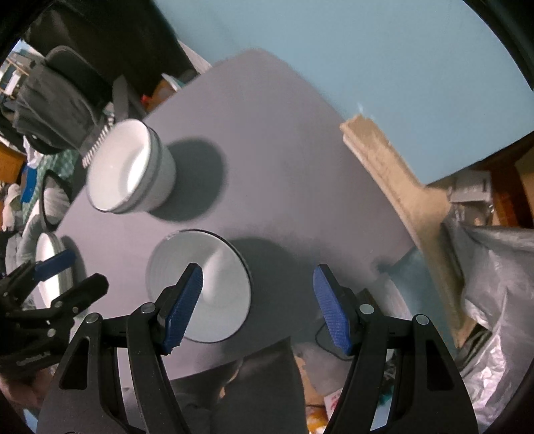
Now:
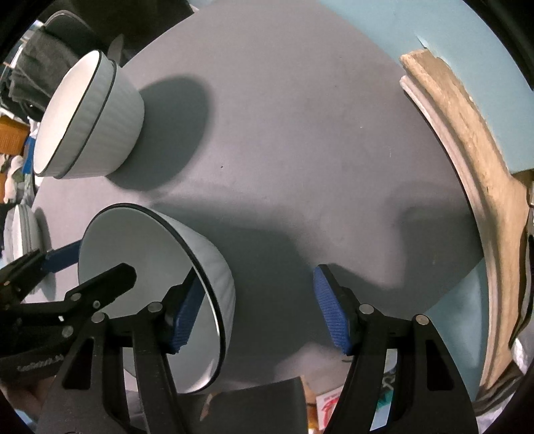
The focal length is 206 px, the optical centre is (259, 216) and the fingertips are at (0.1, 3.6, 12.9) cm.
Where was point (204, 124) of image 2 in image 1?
[220, 176]
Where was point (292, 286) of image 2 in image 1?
[290, 280]
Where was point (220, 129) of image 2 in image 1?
[231, 180]
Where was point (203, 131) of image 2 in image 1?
[220, 181]
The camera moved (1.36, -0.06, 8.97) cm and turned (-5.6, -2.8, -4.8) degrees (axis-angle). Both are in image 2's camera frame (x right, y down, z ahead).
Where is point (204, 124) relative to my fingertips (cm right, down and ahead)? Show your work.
Same point in image 1: (220, 176)
Lens distortion: too large to triangulate
Estimated depth ≈ 14.6 cm
Right of the camera ≈ -4.3 cm
Down from the camera ≈ -7.2 cm
From the fingertips = (right, down, depth) − fingertips = (-4.3, -7.2, 14.6) − (0.1, 3.6, 12.9) = (-4.4, -10.8, 1.7) cm
Between the fingers? no
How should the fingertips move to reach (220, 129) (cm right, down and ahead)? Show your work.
Same point in image 1: (231, 180)
Lens distortion: too large to triangulate
Estimated depth ≈ 14.3 cm
Right of the camera ≈ -3.0 cm
Down from the camera ≈ -6.6 cm
From the fingertips = (right, down, depth) − fingertips = (-3.0, -6.6, 14.3) − (0.1, 3.6, 12.9) = (-3.1, -10.2, 1.4) cm
Between the fingers? no
